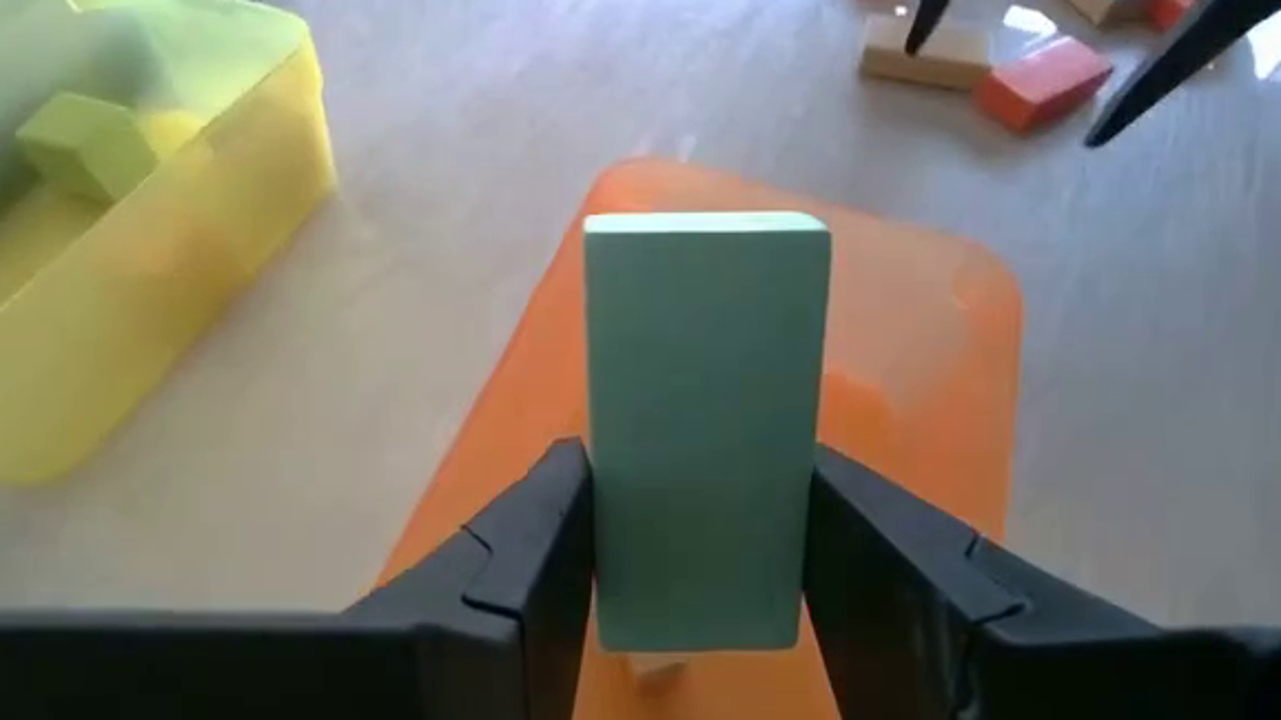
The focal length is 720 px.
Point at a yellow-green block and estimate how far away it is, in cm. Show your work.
Pixel: (83, 147)
Opposite edges: (54, 181), (126, 109)
Size in pixels = √((126 - 54)² + (181 - 109)²) = 102 px
Actual size ≈ 4.1 cm
Depth = focal length × actual size / size in pixels = 720 × 4.1 / 102 = 28.9 cm
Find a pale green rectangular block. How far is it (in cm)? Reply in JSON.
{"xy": [705, 393], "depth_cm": 8.8}
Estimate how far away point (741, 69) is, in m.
0.356
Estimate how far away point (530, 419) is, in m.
0.205
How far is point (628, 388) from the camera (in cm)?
8.9
